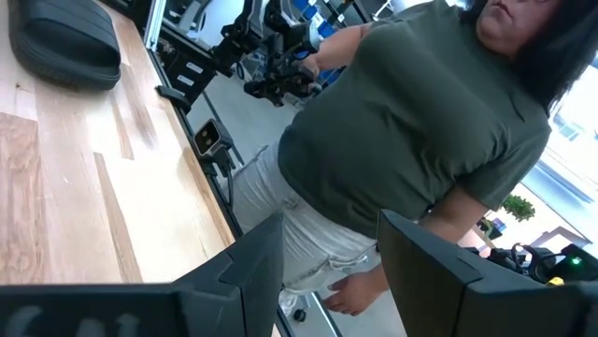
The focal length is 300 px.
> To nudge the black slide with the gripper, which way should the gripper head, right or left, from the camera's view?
Left.
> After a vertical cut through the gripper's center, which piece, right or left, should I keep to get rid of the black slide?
Right.
